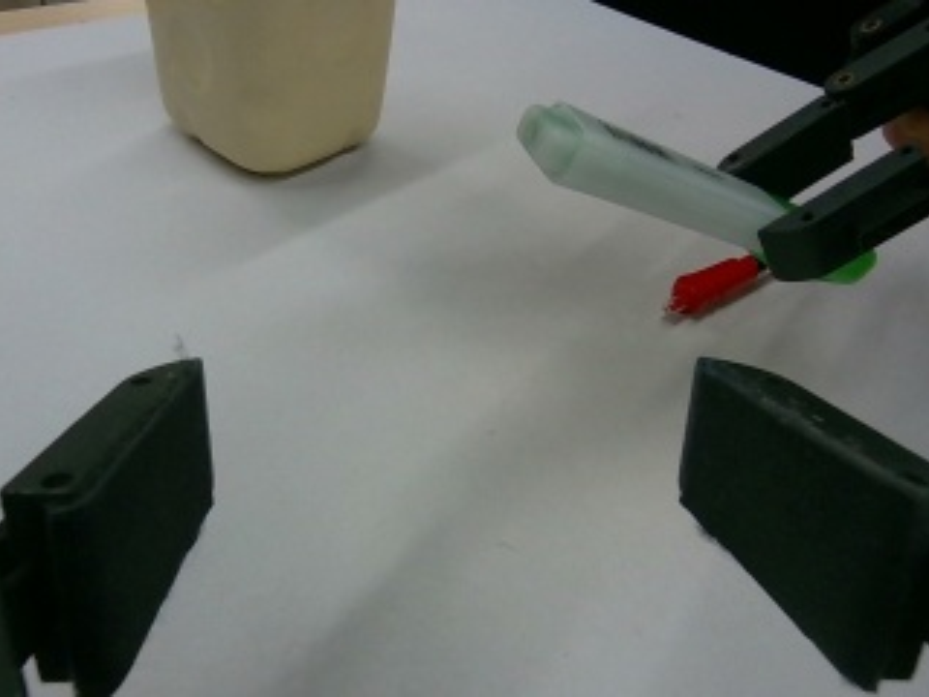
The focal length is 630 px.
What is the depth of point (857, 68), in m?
0.188
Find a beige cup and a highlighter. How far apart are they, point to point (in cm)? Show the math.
Beige cup: at (271, 65), depth ~ 23.7 cm
Highlighter: at (596, 158), depth ~ 15.2 cm
Gap in the image plane ~ 11.3 cm
Depth gap = 23.7 - 15.2 = 8.5 cm
Total distance = sqrt(gap in the image plane**2 + depth gap**2) = sqrt(11.3**2 + 8.5**2) = 14.1 cm
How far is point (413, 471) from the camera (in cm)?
18.1
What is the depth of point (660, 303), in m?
0.254
